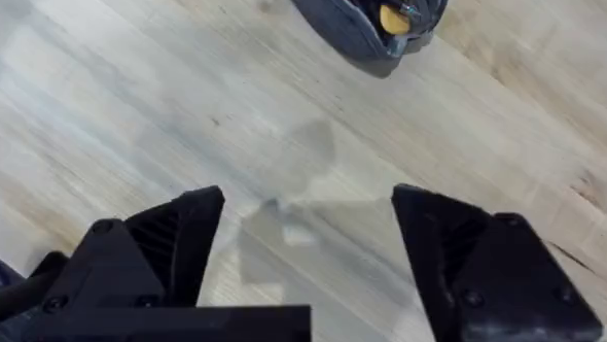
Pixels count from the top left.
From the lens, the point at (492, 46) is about 0.393 meters away.
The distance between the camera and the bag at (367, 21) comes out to 0.335 meters.
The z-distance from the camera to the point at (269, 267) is 0.381 meters.
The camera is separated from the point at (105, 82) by 0.386 meters.
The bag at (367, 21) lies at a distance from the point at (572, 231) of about 0.299 meters.
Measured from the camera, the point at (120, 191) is 0.382 meters away.
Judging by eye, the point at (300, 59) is 0.390 meters from the camera.
